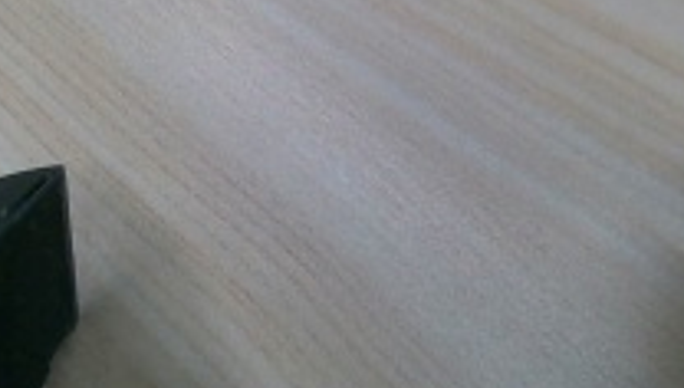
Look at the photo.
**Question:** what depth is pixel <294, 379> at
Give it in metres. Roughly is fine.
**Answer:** 0.10 m

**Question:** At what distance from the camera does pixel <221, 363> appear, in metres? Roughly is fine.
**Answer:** 0.10 m

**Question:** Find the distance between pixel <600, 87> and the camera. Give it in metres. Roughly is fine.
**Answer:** 0.12 m

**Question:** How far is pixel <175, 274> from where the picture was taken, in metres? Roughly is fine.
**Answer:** 0.10 m

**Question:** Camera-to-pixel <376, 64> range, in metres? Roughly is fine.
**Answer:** 0.12 m

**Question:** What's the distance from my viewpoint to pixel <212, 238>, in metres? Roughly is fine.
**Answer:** 0.11 m

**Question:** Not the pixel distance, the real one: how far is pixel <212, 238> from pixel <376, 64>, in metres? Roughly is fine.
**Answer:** 0.04 m

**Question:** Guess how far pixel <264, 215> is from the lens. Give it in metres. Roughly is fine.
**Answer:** 0.11 m

